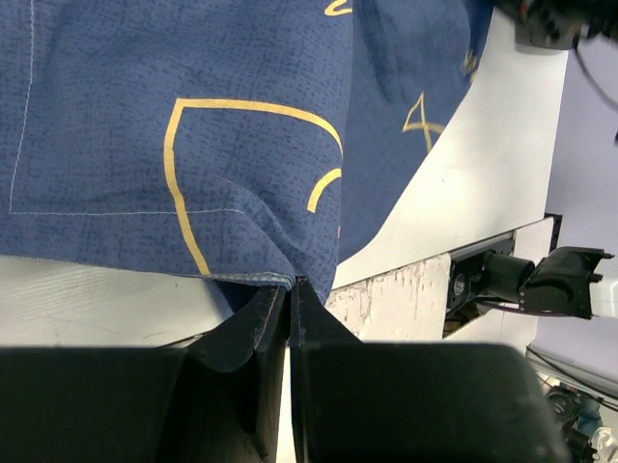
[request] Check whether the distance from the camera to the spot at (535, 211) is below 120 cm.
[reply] yes
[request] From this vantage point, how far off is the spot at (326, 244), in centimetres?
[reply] 17.1 cm
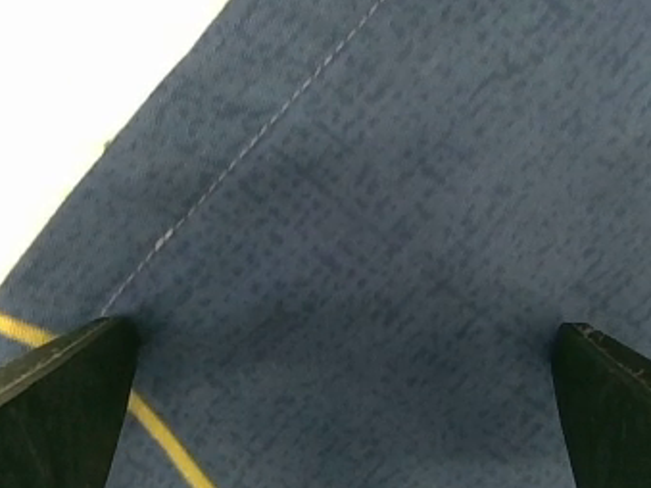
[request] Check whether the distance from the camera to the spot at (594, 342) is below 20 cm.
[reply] yes
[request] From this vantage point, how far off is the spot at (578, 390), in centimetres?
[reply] 13.2 cm
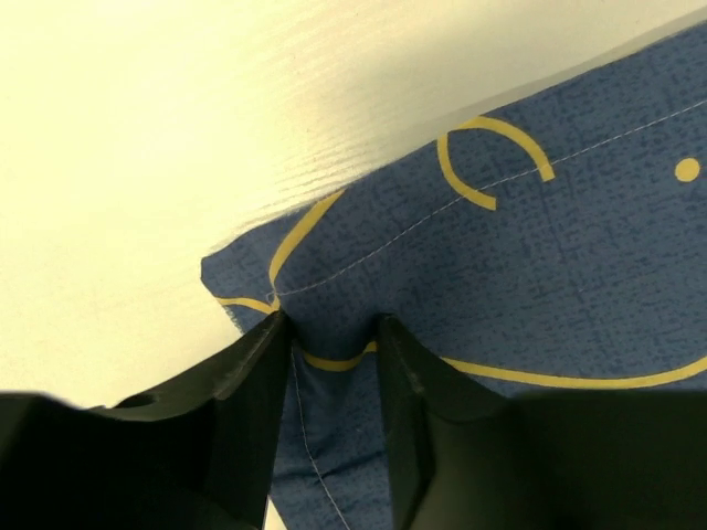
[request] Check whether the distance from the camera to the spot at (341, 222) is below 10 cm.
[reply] no
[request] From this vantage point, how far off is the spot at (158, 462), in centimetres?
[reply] 5.3 cm
